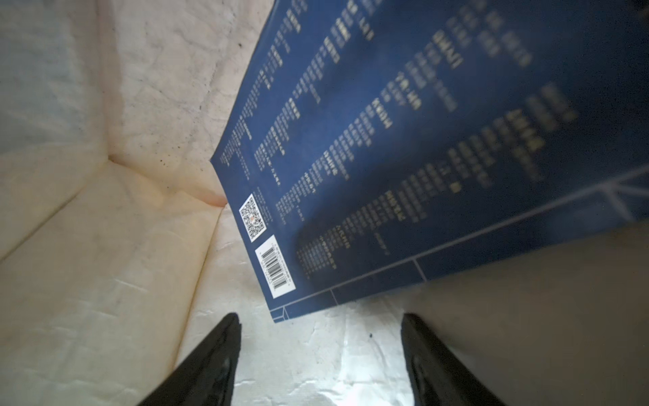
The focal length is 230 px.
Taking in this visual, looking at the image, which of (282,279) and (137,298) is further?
(137,298)

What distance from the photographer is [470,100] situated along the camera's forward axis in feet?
0.200

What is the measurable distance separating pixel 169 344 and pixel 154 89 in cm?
16.4

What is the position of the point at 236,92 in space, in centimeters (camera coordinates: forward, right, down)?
(14.9, -5.6, -6.5)

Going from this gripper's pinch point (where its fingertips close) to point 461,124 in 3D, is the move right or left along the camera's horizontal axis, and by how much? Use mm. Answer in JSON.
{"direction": "right", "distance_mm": 39}

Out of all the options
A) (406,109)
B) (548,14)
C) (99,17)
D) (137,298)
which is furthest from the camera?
(137,298)

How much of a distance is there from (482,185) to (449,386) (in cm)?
5.4

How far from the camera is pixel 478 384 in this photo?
0.062 m

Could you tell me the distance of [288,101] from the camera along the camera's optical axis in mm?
107

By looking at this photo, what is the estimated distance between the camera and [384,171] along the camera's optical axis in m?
0.081

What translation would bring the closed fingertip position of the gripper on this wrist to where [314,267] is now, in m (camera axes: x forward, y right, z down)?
(0.019, -0.004, -0.018)

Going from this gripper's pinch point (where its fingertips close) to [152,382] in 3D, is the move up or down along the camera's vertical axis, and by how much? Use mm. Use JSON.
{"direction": "down", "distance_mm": 58}

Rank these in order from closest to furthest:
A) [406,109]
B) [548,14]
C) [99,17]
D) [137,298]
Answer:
1. [548,14]
2. [406,109]
3. [99,17]
4. [137,298]

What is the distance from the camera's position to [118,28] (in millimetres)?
126

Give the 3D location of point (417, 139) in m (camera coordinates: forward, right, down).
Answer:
(0.072, 0.030, -0.017)

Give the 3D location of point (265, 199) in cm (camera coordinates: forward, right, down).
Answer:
(13.3, -3.3, 0.0)

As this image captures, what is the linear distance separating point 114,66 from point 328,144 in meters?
0.149

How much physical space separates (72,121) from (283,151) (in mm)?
154

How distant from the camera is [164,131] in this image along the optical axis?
0.577 feet

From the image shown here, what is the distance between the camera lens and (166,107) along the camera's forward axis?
160 mm

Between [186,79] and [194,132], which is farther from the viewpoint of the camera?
[194,132]

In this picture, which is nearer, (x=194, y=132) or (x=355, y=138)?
(x=355, y=138)

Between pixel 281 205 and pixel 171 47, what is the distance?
10.8 cm

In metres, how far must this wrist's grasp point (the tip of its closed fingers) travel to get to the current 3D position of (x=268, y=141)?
0.089

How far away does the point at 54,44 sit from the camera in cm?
12.3

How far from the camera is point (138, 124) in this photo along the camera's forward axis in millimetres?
172

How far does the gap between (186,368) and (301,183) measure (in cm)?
7.6
